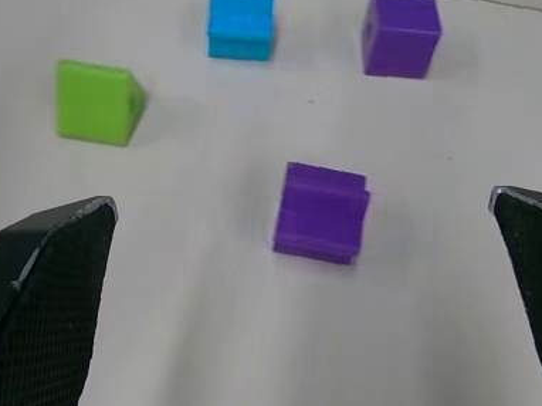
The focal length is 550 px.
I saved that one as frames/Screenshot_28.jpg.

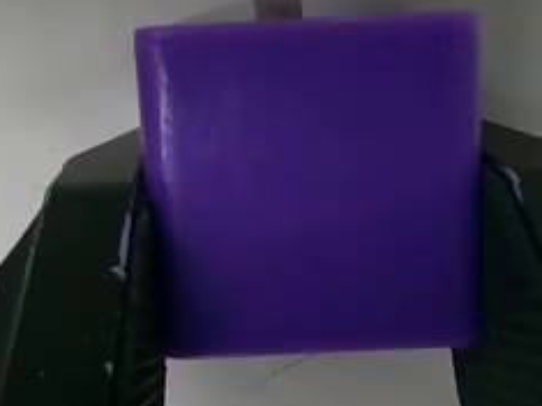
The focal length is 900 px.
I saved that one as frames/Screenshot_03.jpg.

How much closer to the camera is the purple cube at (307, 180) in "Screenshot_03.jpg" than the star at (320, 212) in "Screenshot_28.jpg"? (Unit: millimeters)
112
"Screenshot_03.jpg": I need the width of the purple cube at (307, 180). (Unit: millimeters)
28
